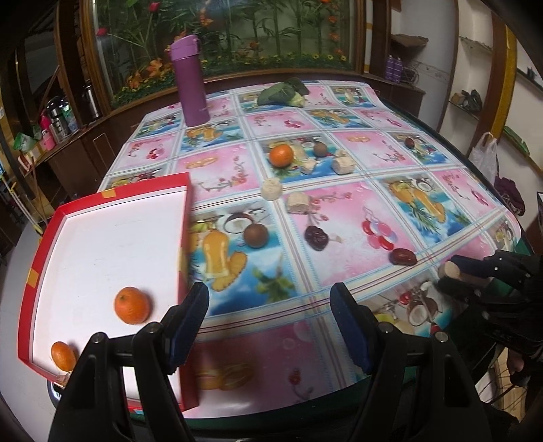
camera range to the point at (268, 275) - 7.4 in
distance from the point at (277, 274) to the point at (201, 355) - 3.9 in
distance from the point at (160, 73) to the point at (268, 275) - 56.0 in
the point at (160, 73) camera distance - 35.7 in
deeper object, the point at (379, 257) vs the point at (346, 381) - The point at (379, 257)
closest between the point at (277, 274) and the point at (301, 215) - The point at (277, 274)
